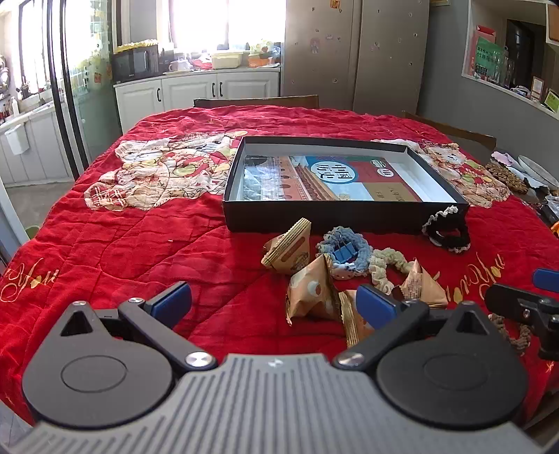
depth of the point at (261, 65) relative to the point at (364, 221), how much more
I'd say 144.7 centimeters.

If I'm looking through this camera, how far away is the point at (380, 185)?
Depth: 38.2 centimeters.

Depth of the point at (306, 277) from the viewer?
20.5 centimeters from the camera.

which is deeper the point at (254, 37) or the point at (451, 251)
Farther: the point at (254, 37)

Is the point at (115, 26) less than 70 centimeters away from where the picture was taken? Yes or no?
no

